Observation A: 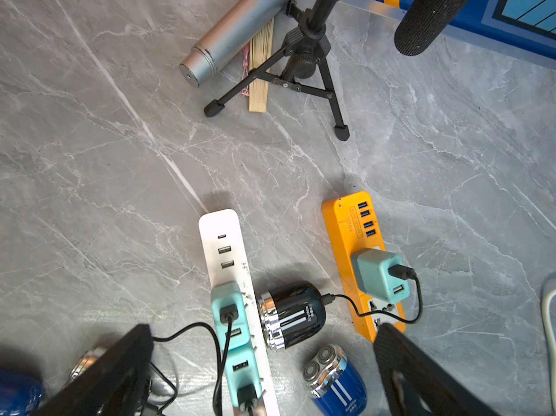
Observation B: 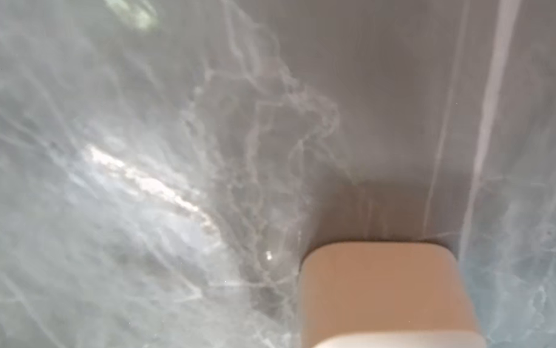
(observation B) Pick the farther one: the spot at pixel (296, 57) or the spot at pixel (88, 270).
the spot at pixel (88, 270)
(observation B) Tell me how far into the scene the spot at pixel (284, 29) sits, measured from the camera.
2.9 inches
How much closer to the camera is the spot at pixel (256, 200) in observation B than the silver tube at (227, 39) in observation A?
5.5 inches
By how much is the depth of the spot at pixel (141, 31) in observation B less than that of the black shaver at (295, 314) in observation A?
6.5 inches
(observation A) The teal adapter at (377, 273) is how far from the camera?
8.9 inches
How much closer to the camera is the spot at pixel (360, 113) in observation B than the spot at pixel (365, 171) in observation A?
9.1 inches
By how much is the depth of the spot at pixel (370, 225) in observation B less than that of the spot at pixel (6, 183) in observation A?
4.4 inches
